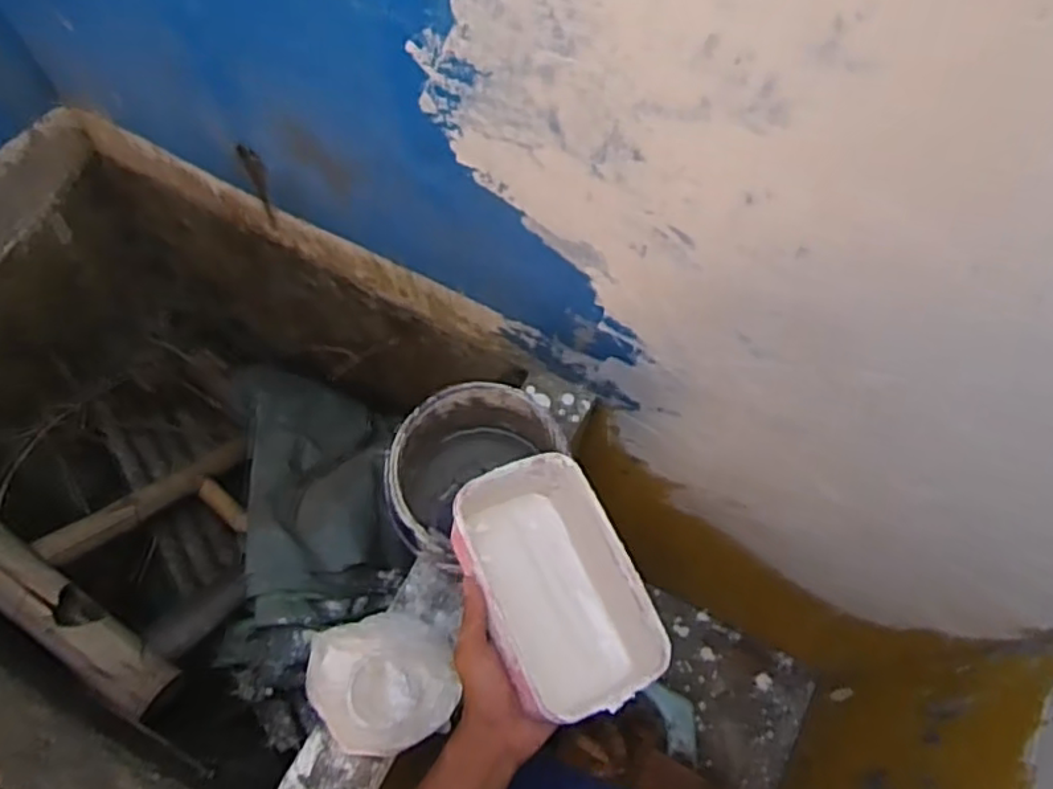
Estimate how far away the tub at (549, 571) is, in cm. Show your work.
Edges: (503, 465), (615, 711)
Actual size: about 21.4 cm
Apparent size = sqrt((615 - 503)^2 + (711 - 465)^2) = 270 px
Focal length: about 750 px
Depth = focal length * actual size / apparent size = 750 * 21.4 / 270 = 59.4 cm
